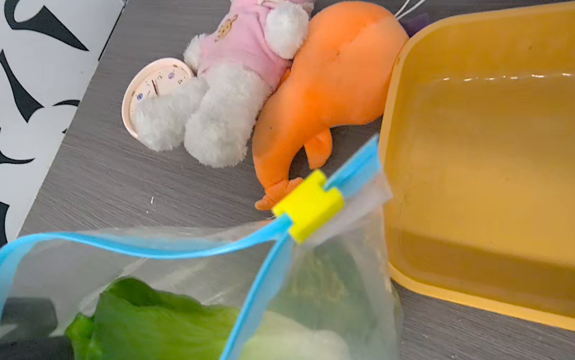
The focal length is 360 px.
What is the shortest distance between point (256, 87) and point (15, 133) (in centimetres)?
47.4

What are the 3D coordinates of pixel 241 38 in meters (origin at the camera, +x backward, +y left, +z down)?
(-0.413, 0.056, -0.147)

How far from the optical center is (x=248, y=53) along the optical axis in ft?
1.34

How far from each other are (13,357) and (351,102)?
0.34m

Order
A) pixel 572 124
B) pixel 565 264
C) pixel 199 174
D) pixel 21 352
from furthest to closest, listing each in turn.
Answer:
pixel 199 174 > pixel 572 124 > pixel 565 264 > pixel 21 352

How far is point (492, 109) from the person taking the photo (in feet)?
1.36

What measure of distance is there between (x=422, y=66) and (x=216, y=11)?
32.8cm

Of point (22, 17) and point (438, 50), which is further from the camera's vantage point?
point (22, 17)

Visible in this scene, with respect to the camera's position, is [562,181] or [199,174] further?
[199,174]

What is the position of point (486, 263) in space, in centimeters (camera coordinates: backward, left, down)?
(-36.5, -17.4, 7.3)

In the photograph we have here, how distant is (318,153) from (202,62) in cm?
18.9

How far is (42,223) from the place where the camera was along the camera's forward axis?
1.709 ft

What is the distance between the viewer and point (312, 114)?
394 millimetres

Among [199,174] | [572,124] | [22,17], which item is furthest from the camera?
[22,17]

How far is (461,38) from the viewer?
1.278 ft

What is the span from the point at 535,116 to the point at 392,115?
0.14 m

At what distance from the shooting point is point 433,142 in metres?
0.42

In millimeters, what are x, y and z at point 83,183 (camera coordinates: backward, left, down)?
(-527, 333, 4)

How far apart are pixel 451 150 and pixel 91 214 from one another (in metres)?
0.48

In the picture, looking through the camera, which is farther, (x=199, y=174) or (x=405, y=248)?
(x=199, y=174)

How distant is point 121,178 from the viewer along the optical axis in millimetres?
514

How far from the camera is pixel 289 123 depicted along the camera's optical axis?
40.0 cm

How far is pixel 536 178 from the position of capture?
38.3cm
